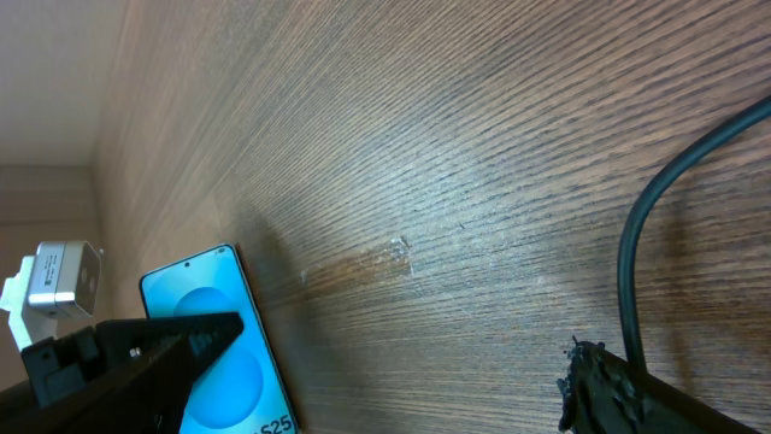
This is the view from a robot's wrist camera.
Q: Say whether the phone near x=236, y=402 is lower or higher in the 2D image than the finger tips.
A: In the 2D image, the phone near x=236, y=402 appears lower than the finger tips.
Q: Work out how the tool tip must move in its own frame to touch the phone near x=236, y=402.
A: You'd move 9.2 cm to the left, 13.7 cm down and 10.1 cm forward.
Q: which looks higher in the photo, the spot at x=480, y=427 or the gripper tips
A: In the photo, the gripper tips appear higher than the spot at x=480, y=427.
